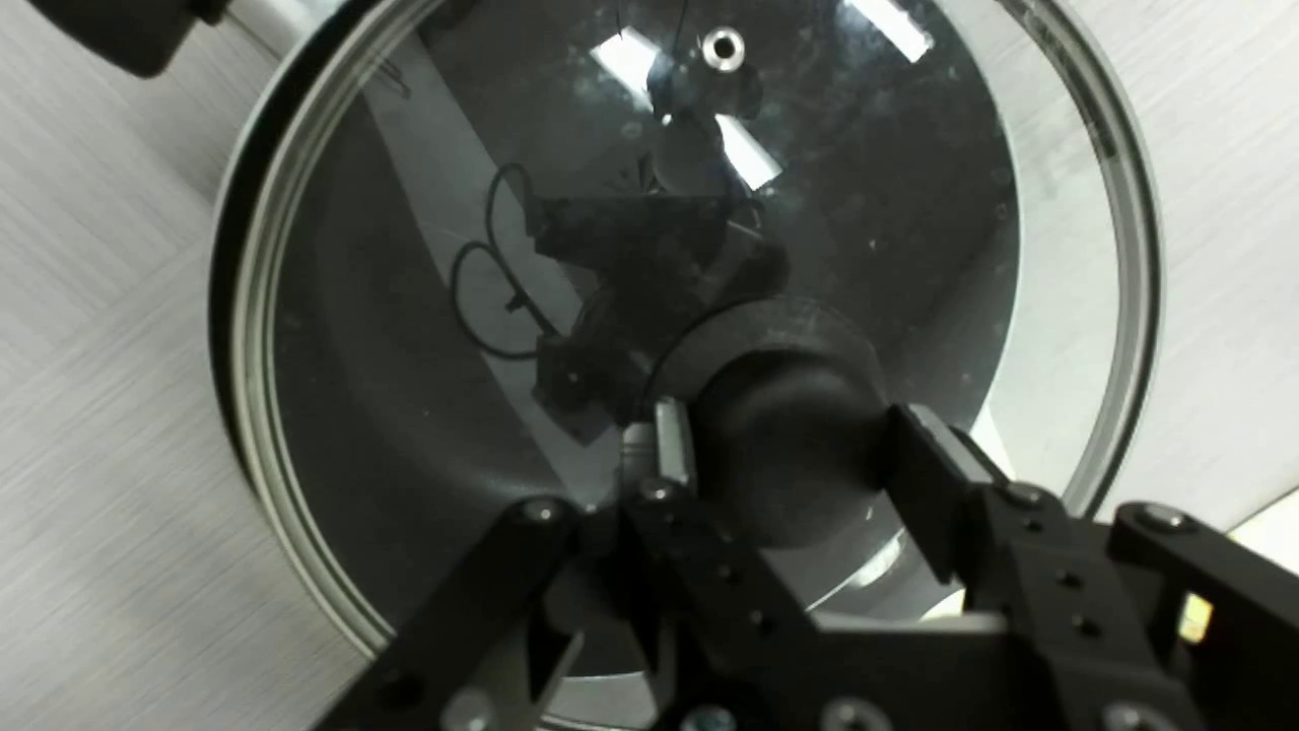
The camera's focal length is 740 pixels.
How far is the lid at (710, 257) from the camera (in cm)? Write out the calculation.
Physical span ≈ 25.4 cm
Endpoints: (233, 351), (1146, 173)
Span in pixels = √((1146 - 233)² + (351 - 173)²) = 930 px
Depth = focal length · physical span / span in pixels = 740 · 25.4 / 930 = 20.2 cm
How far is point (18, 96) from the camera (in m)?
0.24
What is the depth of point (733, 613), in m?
0.09
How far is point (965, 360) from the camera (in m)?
0.22
